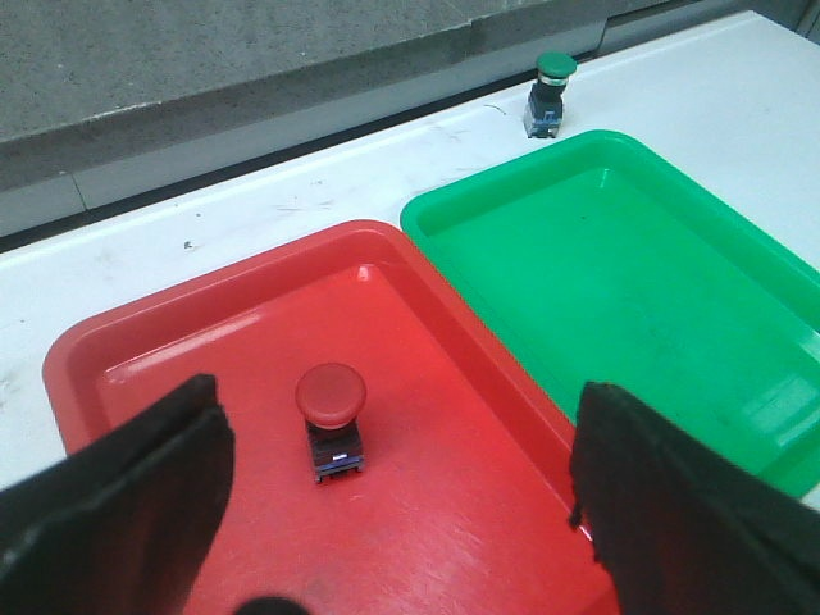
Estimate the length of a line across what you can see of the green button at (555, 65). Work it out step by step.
True size ≈ 3.7 cm
Endpoints: (537, 65), (575, 65)
Size in the image = 575 - 537 = 38 px
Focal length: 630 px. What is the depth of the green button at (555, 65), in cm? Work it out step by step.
Distance = focal length × true size / size in the image = 630 × 3.7 / 38 = 61.3 cm
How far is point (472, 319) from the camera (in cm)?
43.1
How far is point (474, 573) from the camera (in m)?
0.347
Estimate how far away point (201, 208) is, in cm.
53.7
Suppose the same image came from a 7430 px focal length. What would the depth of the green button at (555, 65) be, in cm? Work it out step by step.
Distance = focal length × true size / size in the image = 7430 × 3.7 / 38 = 723.4 cm
